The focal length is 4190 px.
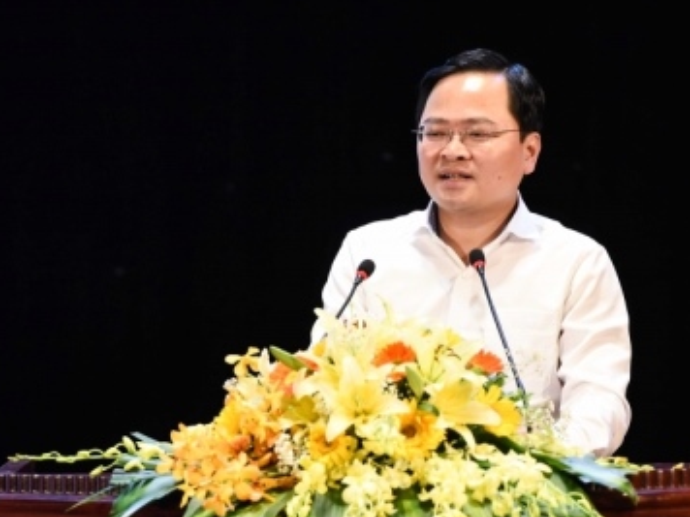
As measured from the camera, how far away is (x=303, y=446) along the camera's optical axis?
482 centimetres

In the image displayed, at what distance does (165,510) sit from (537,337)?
2422 mm

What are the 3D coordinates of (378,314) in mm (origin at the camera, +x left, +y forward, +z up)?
(-60, 7469, -100)

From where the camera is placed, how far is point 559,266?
728 cm

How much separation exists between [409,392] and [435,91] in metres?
2.32

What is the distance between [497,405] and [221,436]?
1.09ft

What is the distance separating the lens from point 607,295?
23.9 ft

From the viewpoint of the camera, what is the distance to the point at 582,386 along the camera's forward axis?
22.8ft

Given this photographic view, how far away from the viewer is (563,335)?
7.23 m

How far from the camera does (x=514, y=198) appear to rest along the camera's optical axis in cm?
739

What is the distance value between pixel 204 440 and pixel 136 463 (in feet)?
1.03

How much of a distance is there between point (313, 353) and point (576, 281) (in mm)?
2353

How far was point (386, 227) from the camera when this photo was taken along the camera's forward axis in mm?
7572

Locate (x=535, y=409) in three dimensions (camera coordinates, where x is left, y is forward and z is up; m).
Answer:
(-0.24, 5.27, -0.19)

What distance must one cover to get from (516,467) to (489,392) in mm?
200

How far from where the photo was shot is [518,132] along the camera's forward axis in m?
7.18

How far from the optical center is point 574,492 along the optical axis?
482 centimetres

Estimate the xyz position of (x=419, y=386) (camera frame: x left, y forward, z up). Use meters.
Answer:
(-0.09, 4.81, -0.15)
